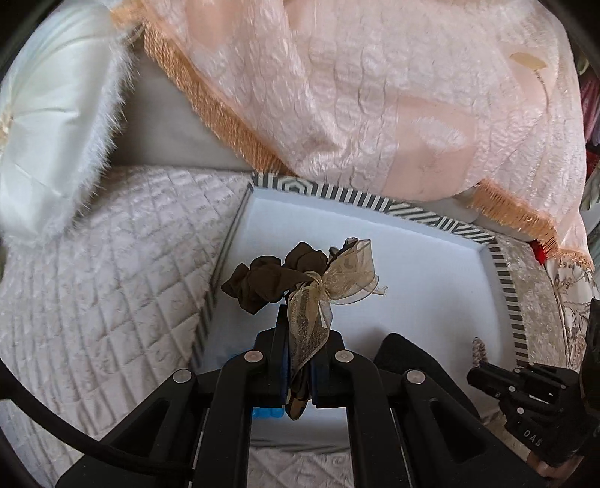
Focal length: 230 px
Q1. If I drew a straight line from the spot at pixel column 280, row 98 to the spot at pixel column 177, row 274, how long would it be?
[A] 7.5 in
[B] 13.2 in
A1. A

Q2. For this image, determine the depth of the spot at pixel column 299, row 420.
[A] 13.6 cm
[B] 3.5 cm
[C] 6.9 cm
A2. A

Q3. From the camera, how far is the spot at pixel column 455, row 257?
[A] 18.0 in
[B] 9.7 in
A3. B

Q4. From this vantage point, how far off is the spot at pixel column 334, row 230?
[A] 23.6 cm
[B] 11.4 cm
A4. A

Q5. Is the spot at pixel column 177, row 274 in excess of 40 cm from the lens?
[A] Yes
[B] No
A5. B

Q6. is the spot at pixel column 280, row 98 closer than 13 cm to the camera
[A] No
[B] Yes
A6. A

